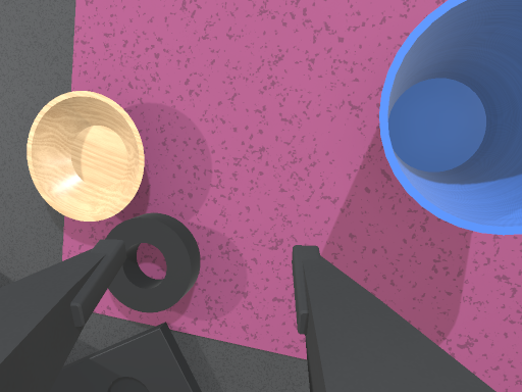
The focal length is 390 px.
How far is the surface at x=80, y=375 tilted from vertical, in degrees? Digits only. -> 90
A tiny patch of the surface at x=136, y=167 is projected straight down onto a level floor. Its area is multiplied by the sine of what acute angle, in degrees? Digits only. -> 48
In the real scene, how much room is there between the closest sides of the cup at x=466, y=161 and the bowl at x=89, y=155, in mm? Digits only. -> 145
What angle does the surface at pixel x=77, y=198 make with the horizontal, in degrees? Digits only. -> 42
